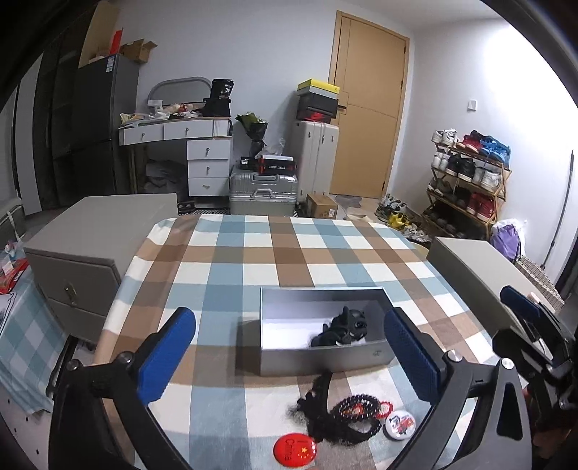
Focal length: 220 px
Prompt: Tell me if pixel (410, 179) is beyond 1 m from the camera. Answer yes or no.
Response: Yes.

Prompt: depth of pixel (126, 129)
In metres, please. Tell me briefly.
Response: Close to 1.21 m.

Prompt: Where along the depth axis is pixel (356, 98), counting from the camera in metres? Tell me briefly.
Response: 1.81 m, roughly.

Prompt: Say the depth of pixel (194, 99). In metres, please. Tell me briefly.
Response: Pixel (194, 99) sits about 1.51 m away.

